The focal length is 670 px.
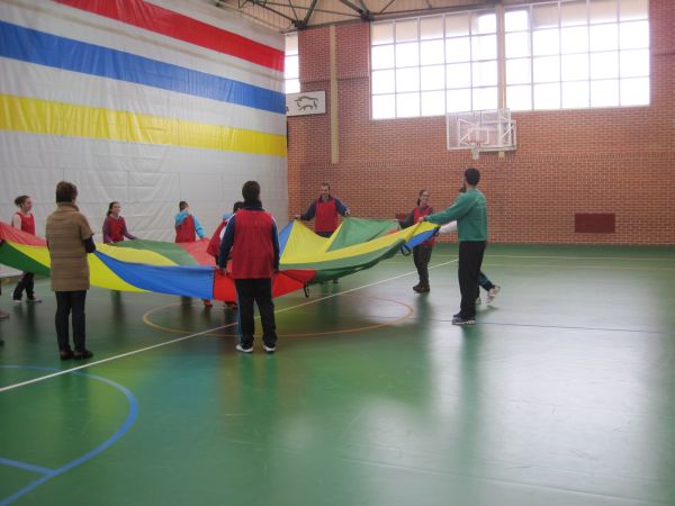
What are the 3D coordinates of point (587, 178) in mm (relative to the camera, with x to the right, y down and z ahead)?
(6111, -1826, 16281)

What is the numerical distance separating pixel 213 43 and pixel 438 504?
14.1 meters

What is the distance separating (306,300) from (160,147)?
22.0 ft

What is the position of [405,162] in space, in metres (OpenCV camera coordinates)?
(1.85, -2.46, 18.11)

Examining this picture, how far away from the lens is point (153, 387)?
485cm

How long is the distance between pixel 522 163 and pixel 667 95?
3.58 m

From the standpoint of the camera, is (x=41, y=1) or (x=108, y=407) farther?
(x=41, y=1)

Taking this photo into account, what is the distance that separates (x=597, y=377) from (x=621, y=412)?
2.68ft

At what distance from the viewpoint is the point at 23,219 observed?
29.7 feet

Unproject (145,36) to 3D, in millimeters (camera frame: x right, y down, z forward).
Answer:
(-3880, -4381, 13492)

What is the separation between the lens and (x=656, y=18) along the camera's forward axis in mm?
15391

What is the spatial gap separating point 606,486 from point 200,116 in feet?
43.9

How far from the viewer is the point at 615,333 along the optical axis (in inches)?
251

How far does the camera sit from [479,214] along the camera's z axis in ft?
22.3

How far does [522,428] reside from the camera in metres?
3.83

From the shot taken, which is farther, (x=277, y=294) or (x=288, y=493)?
(x=277, y=294)

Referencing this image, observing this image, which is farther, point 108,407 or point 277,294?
point 277,294

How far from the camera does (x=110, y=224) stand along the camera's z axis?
372 inches

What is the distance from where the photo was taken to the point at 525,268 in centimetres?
1189

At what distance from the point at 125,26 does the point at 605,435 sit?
39.9ft

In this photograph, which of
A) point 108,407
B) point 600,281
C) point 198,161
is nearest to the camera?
point 108,407

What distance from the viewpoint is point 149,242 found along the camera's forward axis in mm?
8906

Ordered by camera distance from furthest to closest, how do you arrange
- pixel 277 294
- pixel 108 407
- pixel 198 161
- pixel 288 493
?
pixel 198 161, pixel 277 294, pixel 108 407, pixel 288 493
